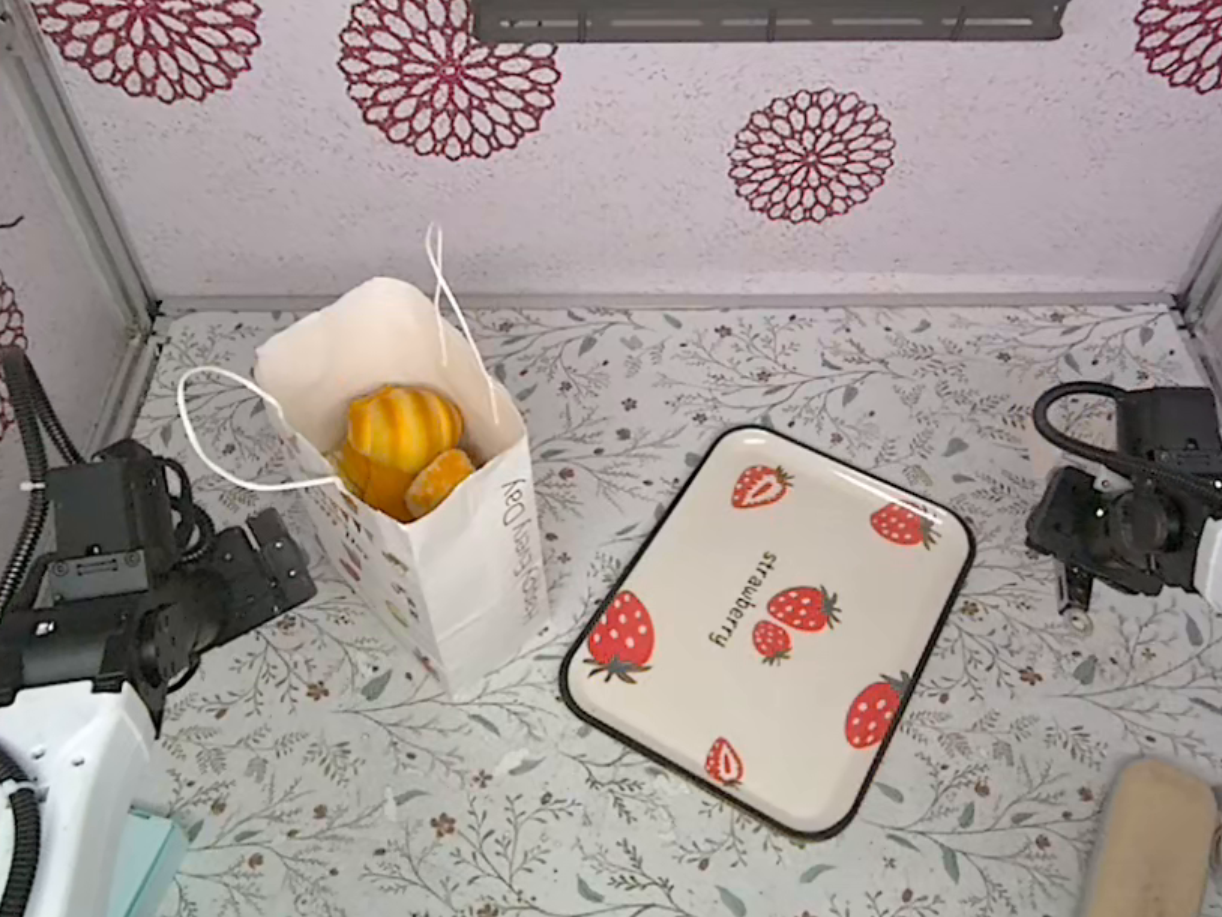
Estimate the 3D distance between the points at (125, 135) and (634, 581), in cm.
67.1
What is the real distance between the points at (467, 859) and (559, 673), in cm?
16.4
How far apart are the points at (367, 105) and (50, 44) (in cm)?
28.8
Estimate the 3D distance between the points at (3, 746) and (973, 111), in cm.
97.9
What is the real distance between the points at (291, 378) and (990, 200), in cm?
75.0
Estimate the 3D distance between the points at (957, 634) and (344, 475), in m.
0.548
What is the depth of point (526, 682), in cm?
95.6
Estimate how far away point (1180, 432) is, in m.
0.729
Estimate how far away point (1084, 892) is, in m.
0.834
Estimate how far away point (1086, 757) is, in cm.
91.8
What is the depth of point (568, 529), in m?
1.063
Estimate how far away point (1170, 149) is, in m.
1.139
